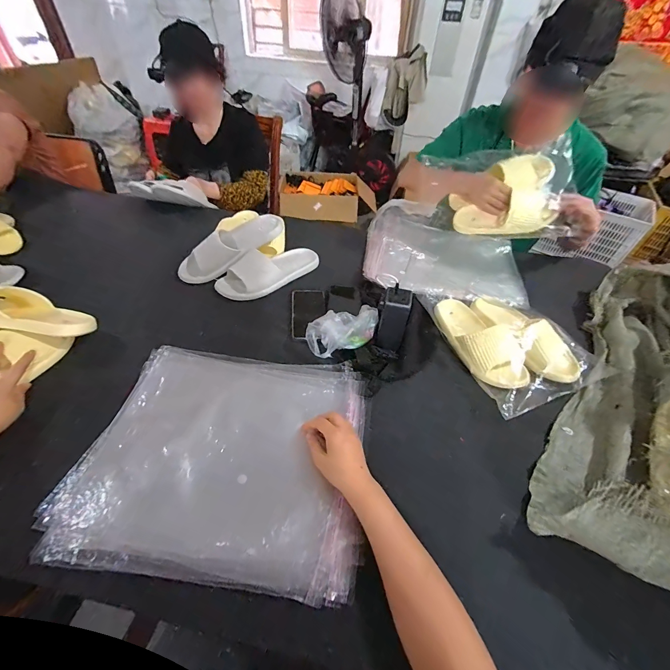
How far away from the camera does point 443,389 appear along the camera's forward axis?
22.89 inches

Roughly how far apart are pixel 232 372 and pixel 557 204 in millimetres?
832

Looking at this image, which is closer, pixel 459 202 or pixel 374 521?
pixel 374 521

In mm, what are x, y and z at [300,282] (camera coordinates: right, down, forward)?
(-89, -136, 817)

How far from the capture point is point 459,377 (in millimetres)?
594

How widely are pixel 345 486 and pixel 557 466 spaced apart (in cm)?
34.7

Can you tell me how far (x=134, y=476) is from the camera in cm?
45.7

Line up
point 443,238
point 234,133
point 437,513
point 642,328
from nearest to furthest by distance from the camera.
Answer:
point 437,513
point 642,328
point 443,238
point 234,133

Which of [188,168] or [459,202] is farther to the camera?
[188,168]

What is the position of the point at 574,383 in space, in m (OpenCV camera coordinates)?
(0.445, 0.090, 0.591)

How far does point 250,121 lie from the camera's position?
4.254ft

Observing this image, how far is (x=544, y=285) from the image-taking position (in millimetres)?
917

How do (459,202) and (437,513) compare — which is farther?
(459,202)

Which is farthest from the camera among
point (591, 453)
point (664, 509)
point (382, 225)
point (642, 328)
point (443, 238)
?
point (382, 225)

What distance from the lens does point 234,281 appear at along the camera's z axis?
773mm

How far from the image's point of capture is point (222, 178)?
1315 millimetres

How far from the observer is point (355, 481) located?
1.418ft

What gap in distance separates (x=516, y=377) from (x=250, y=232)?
0.69m

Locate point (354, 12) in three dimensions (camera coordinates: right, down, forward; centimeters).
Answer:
(12.7, -207.2, 204.5)

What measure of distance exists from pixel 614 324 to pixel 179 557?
89.7 centimetres

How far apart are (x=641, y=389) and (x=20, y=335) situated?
1161mm

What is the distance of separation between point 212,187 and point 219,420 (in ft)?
3.11

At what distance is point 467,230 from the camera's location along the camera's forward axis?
2.787 ft
